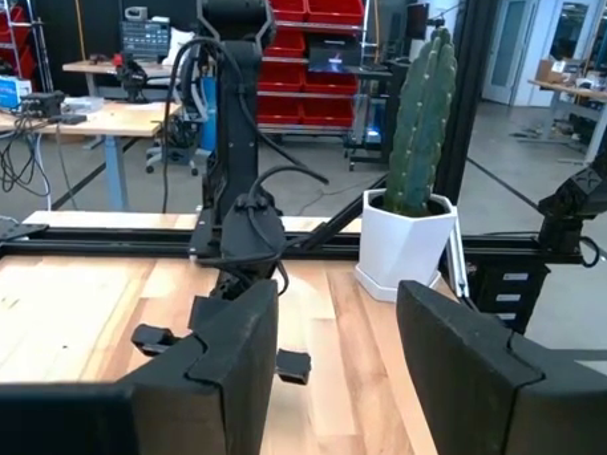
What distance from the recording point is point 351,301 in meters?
0.64

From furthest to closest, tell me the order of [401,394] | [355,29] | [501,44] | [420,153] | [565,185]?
1. [501,44]
2. [355,29]
3. [565,185]
4. [420,153]
5. [401,394]

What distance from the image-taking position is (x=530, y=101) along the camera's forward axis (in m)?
5.29

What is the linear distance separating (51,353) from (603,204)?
84.5 centimetres

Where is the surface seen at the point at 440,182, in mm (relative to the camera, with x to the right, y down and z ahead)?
(221, -73, 696)

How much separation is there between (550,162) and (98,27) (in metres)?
4.91

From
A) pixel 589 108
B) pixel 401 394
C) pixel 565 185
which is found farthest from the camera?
pixel 589 108

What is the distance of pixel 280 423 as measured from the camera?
436mm

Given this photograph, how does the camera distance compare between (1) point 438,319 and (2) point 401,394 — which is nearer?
(1) point 438,319

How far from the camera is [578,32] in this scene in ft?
15.97

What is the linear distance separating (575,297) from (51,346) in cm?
246.3

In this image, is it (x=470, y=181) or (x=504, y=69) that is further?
(x=504, y=69)

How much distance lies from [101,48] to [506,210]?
4198mm

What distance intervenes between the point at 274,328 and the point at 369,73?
401.7 cm

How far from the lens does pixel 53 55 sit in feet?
14.34

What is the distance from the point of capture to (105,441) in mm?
35

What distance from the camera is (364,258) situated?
0.65m

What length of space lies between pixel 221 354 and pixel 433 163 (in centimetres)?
57.0

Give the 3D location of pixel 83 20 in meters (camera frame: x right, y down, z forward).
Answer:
(-2.239, -2.101, 4.314)

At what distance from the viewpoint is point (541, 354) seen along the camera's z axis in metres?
0.07

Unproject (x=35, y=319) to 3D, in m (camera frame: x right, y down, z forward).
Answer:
(-0.355, 0.121, 0.562)

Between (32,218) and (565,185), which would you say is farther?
(32,218)

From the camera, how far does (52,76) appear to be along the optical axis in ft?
14.57
